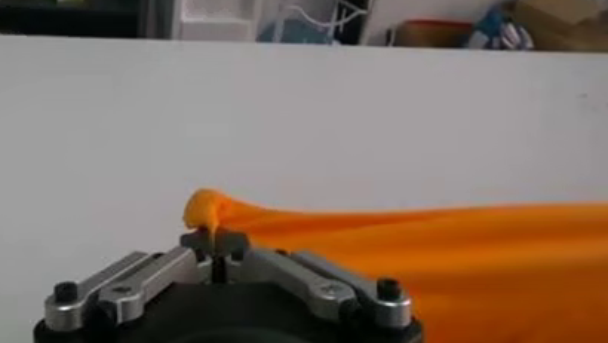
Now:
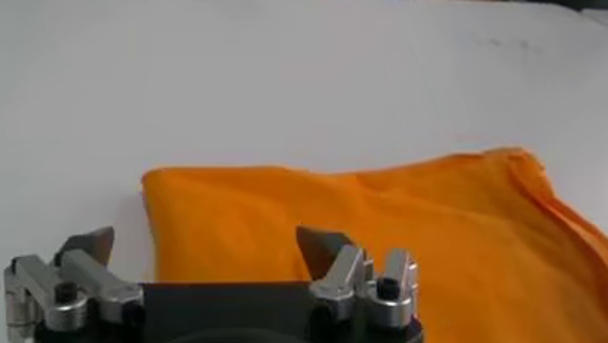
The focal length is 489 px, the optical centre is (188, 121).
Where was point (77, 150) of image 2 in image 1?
[141, 245]
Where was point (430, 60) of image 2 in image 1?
[532, 132]
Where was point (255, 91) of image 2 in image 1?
[330, 174]
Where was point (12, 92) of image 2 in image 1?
[82, 176]
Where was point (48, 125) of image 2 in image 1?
[114, 215]
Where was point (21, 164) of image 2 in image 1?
[85, 260]
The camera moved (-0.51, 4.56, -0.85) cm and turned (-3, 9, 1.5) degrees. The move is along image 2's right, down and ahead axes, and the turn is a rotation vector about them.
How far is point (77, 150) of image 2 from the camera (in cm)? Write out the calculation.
In image 1: (141, 245)
Lens distortion: small
Corrected for the turn = (141, 245) rotated by (3, -9, -1.5) degrees = (66, 223)
Shift in y = 223 - 150 = 73 px
Pixels from centre = 223 - 121 = 102 px
Depth = (focal length × move down - pixels from centre × move ahead) / shift = (489 × 4.56 - 102 × (-0.85)) / 73 = (2229.84 - (-86.7)) / 73 = 2316.54 / 73 = 31.7 cm
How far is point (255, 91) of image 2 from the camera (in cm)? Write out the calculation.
In image 1: (330, 174)
Lens distortion: small
Corrected for the turn = (330, 174) rotated by (3, -9, -1.5) degrees = (250, 144)
Shift in y = 144 - 91 = 53 px
Pixels from centre = 144 - 121 = 23 px
Depth = (focal length × move down - pixels from centre × move ahead) / shift = (489 × 4.56 - 23 × (-0.85)) / 53 = (2229.84 - (-19.55)) / 53 = 2249.39 / 53 = 42.4 cm
